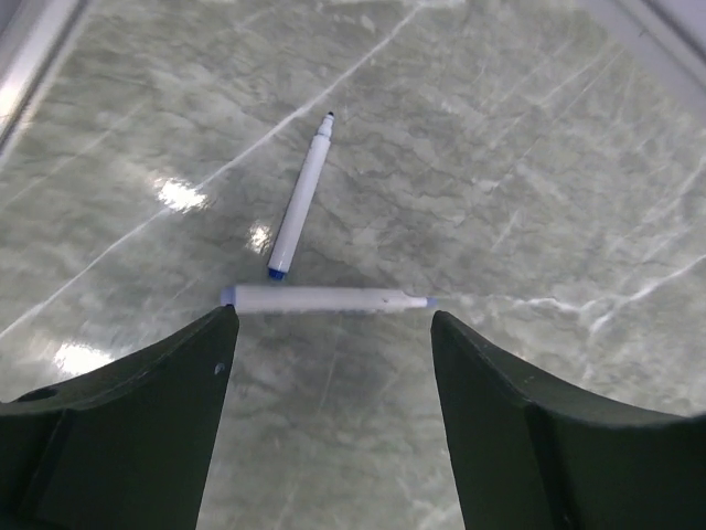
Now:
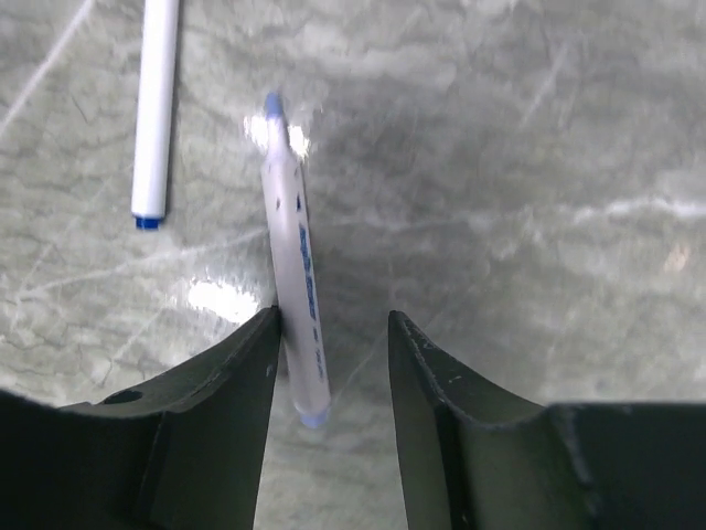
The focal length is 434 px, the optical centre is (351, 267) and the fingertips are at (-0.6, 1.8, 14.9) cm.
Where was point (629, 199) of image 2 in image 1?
[539, 297]
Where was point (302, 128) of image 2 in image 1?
[379, 231]
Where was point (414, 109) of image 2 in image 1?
[441, 231]
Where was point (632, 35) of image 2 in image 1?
[545, 213]
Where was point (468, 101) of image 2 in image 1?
[468, 231]
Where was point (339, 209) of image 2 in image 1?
[392, 282]
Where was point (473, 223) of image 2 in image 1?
[463, 300]
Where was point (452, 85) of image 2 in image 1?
[462, 222]
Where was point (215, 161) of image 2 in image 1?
[324, 242]
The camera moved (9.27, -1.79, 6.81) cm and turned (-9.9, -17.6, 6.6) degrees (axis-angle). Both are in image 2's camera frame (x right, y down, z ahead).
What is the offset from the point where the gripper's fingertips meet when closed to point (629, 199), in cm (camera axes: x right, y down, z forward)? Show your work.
Match in image 1: (539, 297)
Lens distortion: small
Without the rotation = (539, 297) rotated by (9.9, 17.6, -6.6) degrees = (729, 184)
Disparity in x = 729 - 629 = 100 px
Pixels from centre = 729 - 351 = 378 px
Depth = (focal length * move right - pixels from centre * move ahead) / disparity = (434 * 9.27 - 378 * 6.81) / 100 = (4023.18 - 2574.18) / 100 = 1449 / 100 = 14.5 cm
Right of the camera = (x - centre x) * depth / focal length = (629 - 351) * 14.5 / 434 = 9.3 cm
Down from the camera = (y - centre y) * depth / focal length = (199 - 267) * 14.5 / 434 = -2.3 cm
From the fingertips = (right, down, depth) - fingertips = (9.3, -2.3, 14.5) - (-0.6, 1.8, 14.9) = (9.9, -4.1, -0.4) cm
Is that point where the fingertips would close? no
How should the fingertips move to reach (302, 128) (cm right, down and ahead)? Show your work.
Match in image 1: (379, 231)
Lens distortion: small
Without the rotation = (379, 231) rotated by (9.9, 17.6, -6.6) degrees = (514, 136)
Disparity in x = 514 - 302 = 212 px
Pixels from centre = 514 - 351 = 163 px
Depth = (focal length * move right - pixels from centre * move ahead) / disparity = (434 * 9.27 - 163 * 6.81) / 212 = (4023.18 - 1110.03) / 212 = 2913.15 / 212 = 13.7 cm
Right of the camera = (x - centre x) * depth / focal length = (302 - 351) * 13.7 / 434 = -1.5 cm
Down from the camera = (y - centre y) * depth / focal length = (128 - 267) * 13.7 / 434 = -4.4 cm
From the fingertips = (right, down, depth) - fingertips = (-1.5, -4.4, 13.7) - (-0.6, 1.8, 14.9) = (-0.9, -6.2, -1.2) cm
Is that point where the fingertips would close? no
